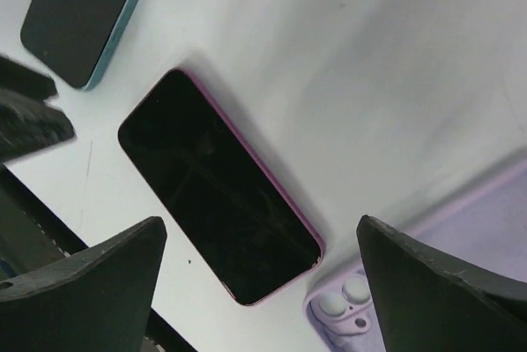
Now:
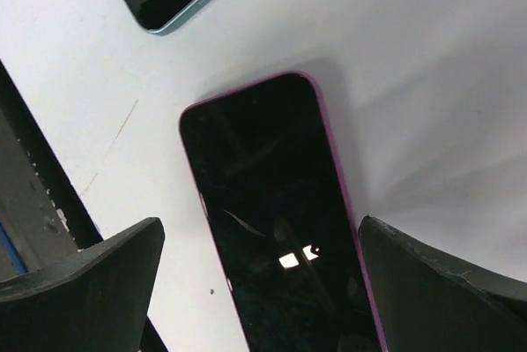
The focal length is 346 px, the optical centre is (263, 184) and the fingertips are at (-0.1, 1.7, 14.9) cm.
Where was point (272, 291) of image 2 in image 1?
[222, 232]
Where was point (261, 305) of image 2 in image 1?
[222, 248]
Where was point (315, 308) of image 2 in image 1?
[257, 230]
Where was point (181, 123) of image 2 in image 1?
[121, 139]
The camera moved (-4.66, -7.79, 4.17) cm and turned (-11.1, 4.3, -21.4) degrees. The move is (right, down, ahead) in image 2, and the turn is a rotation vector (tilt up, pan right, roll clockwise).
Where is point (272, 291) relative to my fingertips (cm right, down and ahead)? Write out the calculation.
In image 1: (222, 232)
Lens distortion: small
Without the rotation = (222, 232) rotated by (11.1, -4.3, 21.4) degrees = (194, 143)
Parallax in y = 143 - 291 = -148 px
Pixels from centre = 143 - 184 = -41 px
Depth = (focal length * move down - pixels from centre * move ahead) / parallax = (346 * (-7.79) - (-41) * 4.17) / (-148) = (-2695.34 - (-170.97)) / (-148) = -2524.37 / (-148) = 17.1 cm
Right of the camera = (x - centre x) * depth / focal length = (272 - 263) * 17.1 / 346 = 0.4 cm
Down from the camera = (y - centre y) * depth / focal length = (291 - 184) * 17.1 / 346 = 5.3 cm
Offset = (right, down, depth) - fingertips = (0.4, 5.3, 17.1) - (-0.1, 1.7, 14.9) = (0.5, 3.6, 2.2) cm
Would closing now pinch that exact spot? no
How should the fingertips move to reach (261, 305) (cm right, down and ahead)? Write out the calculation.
In image 1: (222, 248)
Lens distortion: small
Without the rotation = (222, 248) rotated by (11.1, -4.3, 21.4) degrees = (188, 158)
Parallax in y = 158 - 305 = -147 px
Pixels from centre = 158 - 184 = -26 px
Depth = (focal length * move down - pixels from centre * move ahead) / parallax = (346 * (-7.79) - (-26) * 4.17) / (-147) = (-2695.34 - (-108.42)) / (-147) = -2586.92 / (-147) = 17.6 cm
Right of the camera = (x - centre x) * depth / focal length = (261 - 263) * 17.6 / 346 = -0.1 cm
Down from the camera = (y - centre y) * depth / focal length = (305 - 184) * 17.6 / 346 = 6.2 cm
Offset = (right, down, depth) - fingertips = (-0.1, 6.2, 17.6) - (-0.1, 1.7, 14.9) = (0.0, 4.5, 2.7) cm
Would closing now pinch that exact spot? no
